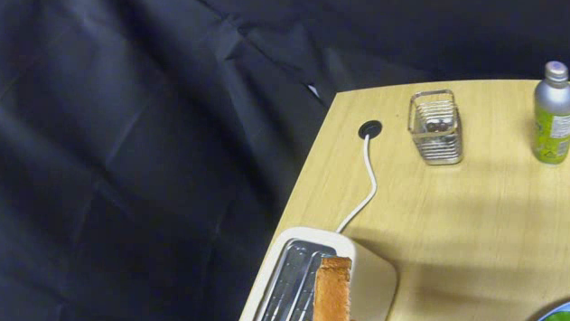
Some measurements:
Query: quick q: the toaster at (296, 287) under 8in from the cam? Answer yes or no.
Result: No.
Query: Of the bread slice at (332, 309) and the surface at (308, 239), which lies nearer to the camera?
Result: The bread slice at (332, 309).
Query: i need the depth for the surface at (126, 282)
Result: 24.0in.
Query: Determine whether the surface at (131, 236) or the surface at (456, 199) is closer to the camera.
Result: The surface at (456, 199).
